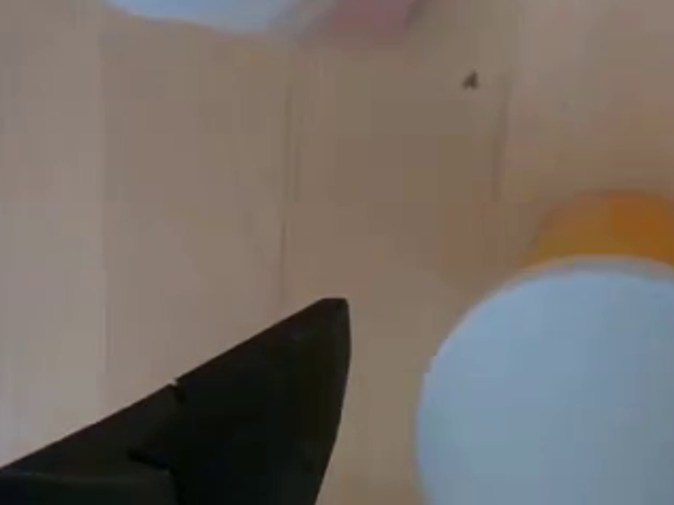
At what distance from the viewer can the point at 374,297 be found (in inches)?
6.04

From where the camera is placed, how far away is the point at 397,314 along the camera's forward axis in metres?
0.152

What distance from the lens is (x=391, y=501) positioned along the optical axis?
163mm

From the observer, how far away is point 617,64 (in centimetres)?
12.5

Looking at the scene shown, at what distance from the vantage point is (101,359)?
0.597 feet

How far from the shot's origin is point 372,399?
15.9 cm

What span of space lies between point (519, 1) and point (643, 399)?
8.8 centimetres

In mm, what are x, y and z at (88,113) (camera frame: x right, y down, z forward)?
(-55, -32, 169)

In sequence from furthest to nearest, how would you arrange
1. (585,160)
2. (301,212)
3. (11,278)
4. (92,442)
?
(11,278), (301,212), (585,160), (92,442)

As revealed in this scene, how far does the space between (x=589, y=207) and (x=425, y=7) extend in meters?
0.052

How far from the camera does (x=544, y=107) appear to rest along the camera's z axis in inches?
5.20

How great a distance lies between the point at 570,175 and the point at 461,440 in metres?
0.072

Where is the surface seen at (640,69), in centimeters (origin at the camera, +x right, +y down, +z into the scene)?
(5.8, -3.5, 12.4)

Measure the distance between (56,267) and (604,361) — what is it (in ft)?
0.472

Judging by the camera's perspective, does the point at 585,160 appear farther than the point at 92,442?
Yes

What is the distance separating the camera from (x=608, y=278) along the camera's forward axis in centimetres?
7.2

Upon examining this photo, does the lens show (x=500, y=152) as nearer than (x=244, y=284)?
Yes

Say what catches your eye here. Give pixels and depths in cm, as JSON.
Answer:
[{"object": "white cap", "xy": [615, 427], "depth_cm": 7.3}]
